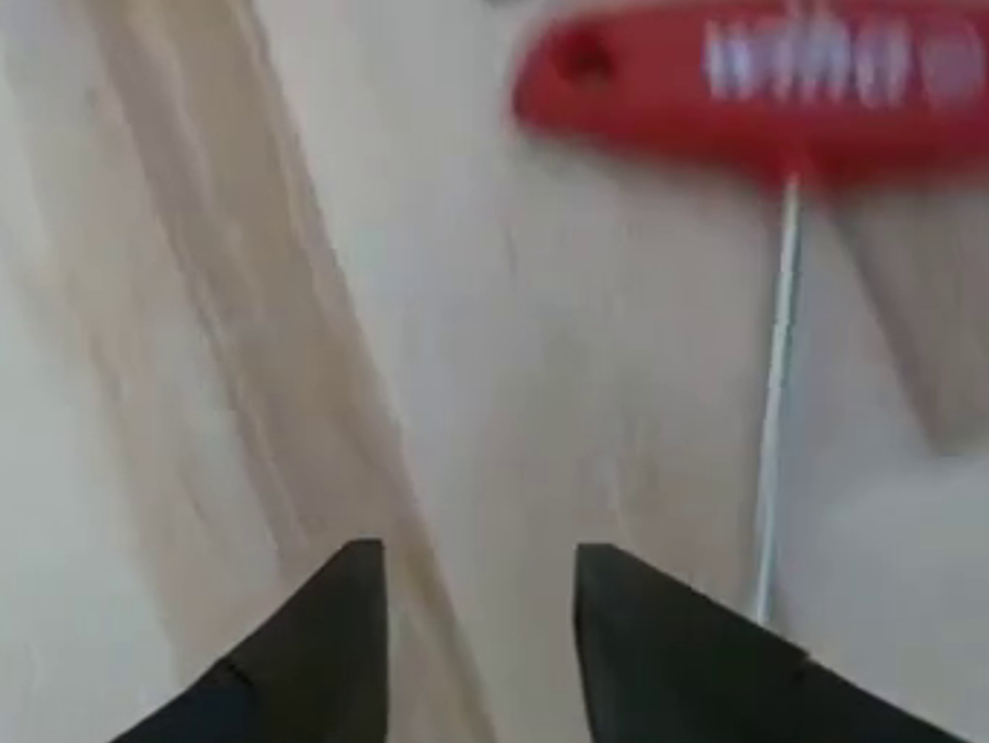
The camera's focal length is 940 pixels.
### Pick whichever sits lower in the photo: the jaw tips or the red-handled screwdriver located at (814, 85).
The jaw tips are lower in the photo.

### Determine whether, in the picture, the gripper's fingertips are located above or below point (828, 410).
The gripper's fingertips appear below point (828, 410) in the picture.

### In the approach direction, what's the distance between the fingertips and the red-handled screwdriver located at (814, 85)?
2.7 centimeters along the approach axis.

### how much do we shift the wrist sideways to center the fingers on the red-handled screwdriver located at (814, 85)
Just about 4.1 centimeters to the right.

